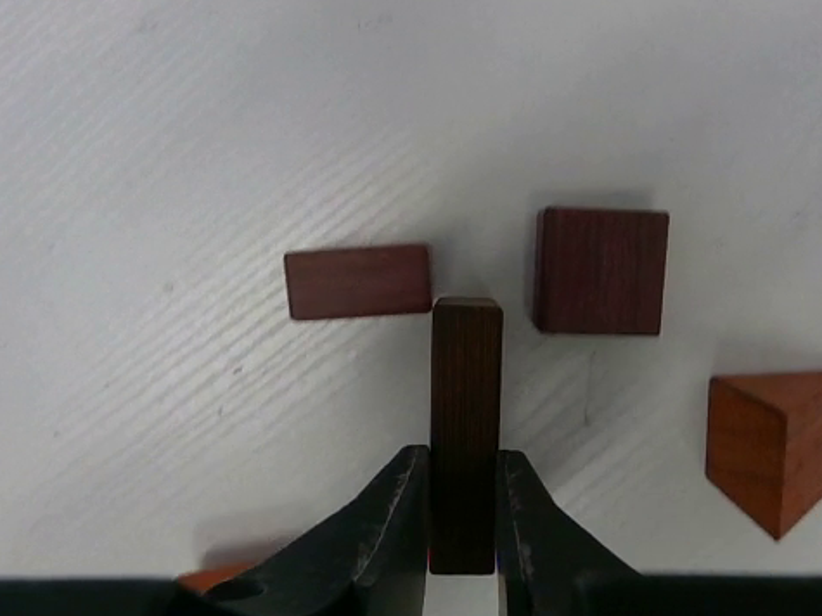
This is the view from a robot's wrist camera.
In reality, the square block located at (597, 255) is 3 cm wide.
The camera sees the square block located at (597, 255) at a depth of 16 cm.
